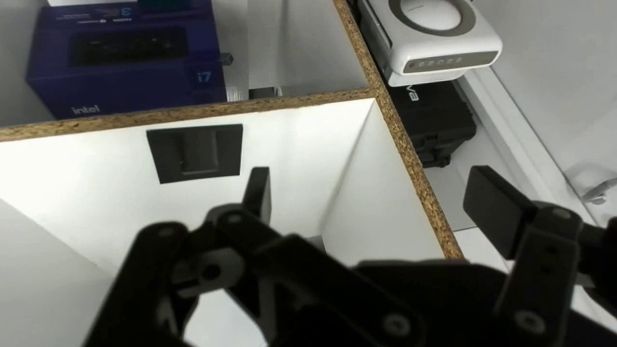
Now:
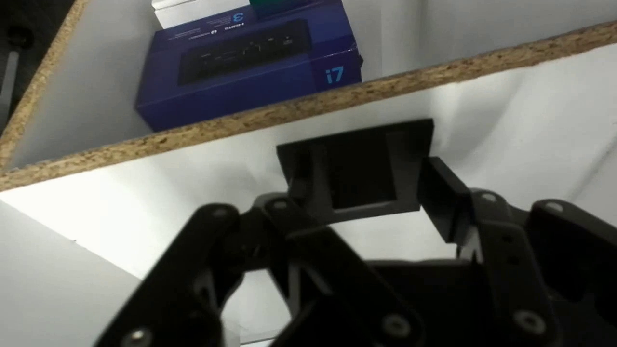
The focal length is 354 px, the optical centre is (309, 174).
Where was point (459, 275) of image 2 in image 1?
on the gripper
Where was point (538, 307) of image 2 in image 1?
on the gripper
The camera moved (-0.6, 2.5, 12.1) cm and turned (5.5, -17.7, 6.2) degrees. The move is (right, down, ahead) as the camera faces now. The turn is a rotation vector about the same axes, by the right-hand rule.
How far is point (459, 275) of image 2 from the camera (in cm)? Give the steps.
Match in image 1: it moves with the camera, so can't triangulate
Estimated depth ≈ 9.2 cm
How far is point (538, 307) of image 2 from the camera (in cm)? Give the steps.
Match in image 1: it moves with the camera, so can't triangulate
Estimated depth ≈ 7.3 cm
